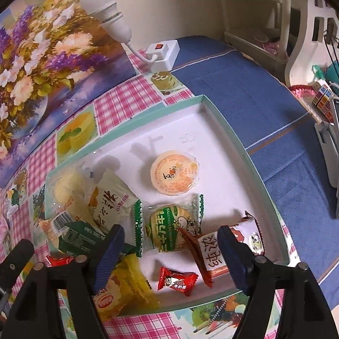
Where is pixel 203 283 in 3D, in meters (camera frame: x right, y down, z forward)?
(0.039, 0.126, 0.143)

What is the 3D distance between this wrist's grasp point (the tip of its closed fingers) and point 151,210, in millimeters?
59

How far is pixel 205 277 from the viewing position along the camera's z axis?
0.370 ft

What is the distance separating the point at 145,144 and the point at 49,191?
0.186m

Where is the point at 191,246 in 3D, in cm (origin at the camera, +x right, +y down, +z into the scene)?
(2.1, 6.9, 13.3)

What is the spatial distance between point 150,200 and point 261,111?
215 millimetres

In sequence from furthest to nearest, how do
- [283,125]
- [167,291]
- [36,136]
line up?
[36,136], [283,125], [167,291]

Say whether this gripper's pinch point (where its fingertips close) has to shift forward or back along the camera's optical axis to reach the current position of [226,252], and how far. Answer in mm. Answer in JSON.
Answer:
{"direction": "back", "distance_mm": 41}

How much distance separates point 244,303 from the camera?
4.75 inches

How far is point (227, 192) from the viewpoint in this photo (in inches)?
7.01

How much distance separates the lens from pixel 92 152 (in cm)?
23.2

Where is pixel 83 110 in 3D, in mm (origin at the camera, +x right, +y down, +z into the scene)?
(-197, -143, 318)

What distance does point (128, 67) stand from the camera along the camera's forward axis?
0.299 m

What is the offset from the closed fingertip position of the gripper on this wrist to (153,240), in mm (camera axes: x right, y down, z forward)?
(-17, 26, 29)

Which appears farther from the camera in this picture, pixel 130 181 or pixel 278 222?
pixel 130 181

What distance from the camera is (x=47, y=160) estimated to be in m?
0.291

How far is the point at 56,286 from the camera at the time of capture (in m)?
0.051

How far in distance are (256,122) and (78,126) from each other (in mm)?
337

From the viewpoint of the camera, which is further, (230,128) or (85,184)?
(85,184)

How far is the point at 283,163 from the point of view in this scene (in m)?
0.175

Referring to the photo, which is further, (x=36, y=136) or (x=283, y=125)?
(x=36, y=136)

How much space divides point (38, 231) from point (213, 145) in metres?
0.364

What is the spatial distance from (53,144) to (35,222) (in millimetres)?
186

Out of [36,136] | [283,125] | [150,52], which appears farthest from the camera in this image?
[36,136]

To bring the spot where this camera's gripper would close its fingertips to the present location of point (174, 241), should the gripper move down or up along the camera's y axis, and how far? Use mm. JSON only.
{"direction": "down", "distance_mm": 24}

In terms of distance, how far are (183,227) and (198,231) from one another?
0.019 meters

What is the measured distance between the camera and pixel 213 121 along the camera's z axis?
0.700 feet
